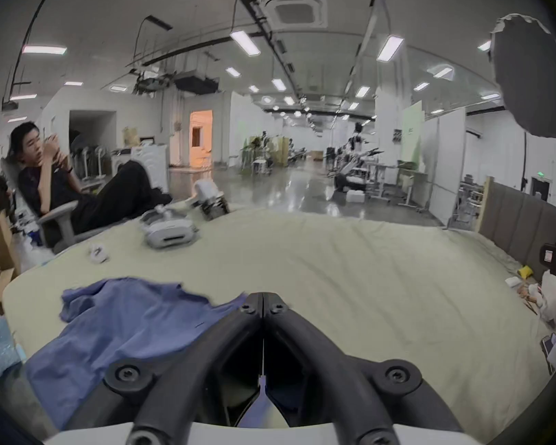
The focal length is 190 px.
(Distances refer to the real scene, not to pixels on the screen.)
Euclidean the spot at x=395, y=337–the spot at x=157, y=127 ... 8.26 meters
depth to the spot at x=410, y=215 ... 2.80 meters
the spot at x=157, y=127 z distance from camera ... 5.83 meters
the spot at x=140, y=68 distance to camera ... 3.59 meters
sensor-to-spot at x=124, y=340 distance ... 0.23 meters
